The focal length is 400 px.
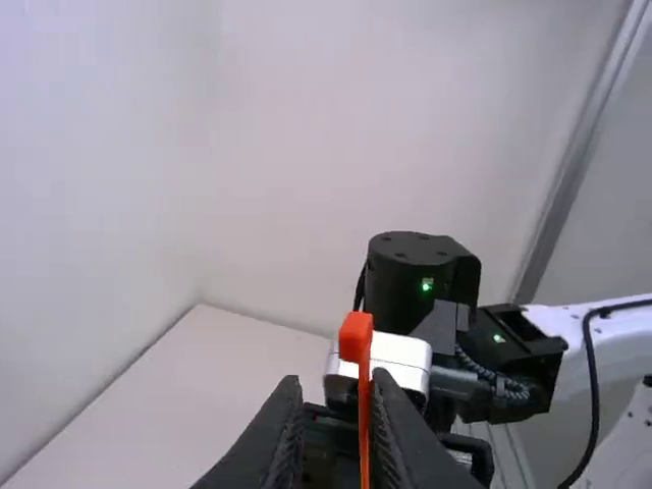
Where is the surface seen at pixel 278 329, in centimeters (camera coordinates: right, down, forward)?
(-14.7, 21.3, 104.3)

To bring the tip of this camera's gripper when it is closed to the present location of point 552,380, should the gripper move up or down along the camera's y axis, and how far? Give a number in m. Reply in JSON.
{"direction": "down", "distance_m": 0.061}

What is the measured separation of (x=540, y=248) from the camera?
864 mm

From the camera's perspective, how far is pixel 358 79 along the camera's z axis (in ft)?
2.760

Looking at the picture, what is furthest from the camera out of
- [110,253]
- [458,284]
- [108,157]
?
[110,253]

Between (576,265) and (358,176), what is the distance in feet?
1.703

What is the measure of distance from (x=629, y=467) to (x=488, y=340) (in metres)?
0.254

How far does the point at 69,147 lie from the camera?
554 mm

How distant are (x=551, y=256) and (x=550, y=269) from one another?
0.112ft

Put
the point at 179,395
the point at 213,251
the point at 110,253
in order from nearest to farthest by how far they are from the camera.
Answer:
the point at 110,253 → the point at 179,395 → the point at 213,251

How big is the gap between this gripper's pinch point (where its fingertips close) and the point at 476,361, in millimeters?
204

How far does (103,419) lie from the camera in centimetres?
67.1

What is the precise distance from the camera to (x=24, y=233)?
1.685ft

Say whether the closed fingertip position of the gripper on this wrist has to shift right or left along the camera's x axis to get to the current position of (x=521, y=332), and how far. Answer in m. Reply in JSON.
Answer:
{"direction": "right", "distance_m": 0.138}

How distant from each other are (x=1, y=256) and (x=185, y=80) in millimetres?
478

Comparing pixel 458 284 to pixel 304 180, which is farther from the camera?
pixel 304 180

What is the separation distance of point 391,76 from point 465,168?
0.821 feet

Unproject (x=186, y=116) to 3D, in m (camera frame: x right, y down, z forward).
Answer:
(-0.310, -0.276, 0.829)

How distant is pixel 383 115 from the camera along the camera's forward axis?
856 millimetres

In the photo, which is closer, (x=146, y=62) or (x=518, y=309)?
(x=518, y=309)

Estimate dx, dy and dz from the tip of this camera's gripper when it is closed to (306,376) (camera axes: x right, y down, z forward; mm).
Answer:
(-65, 252, 794)

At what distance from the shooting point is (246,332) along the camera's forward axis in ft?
3.288

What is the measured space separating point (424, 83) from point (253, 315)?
27.95 inches

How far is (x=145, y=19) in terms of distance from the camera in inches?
25.49

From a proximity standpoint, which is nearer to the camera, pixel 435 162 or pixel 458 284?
pixel 458 284

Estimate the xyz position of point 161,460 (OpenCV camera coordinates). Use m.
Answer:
(-0.273, 0.335, 0.620)

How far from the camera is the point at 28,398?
0.576m
